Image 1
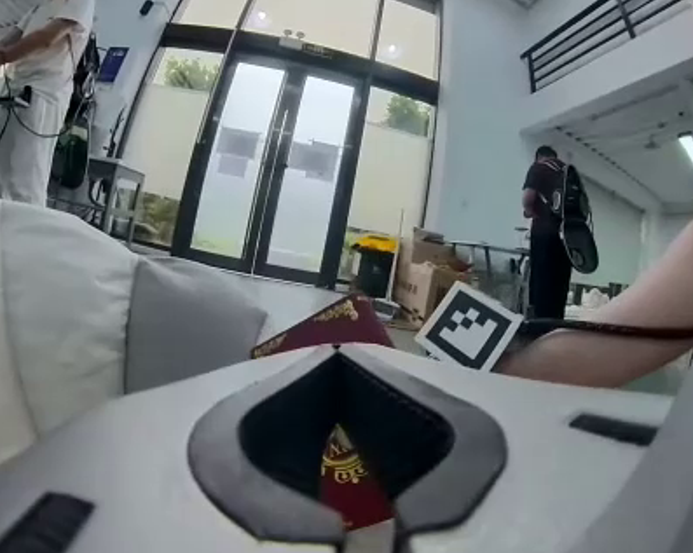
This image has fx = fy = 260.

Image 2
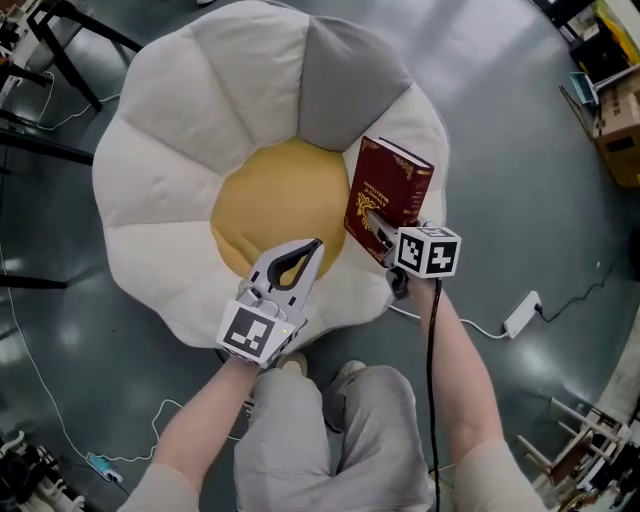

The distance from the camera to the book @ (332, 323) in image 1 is 0.3m.
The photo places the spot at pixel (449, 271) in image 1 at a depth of 2.1m.
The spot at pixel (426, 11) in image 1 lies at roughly 2.6m from the camera.
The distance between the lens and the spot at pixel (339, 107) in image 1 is 2.6m.
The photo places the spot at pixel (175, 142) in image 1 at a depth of 2.4m.
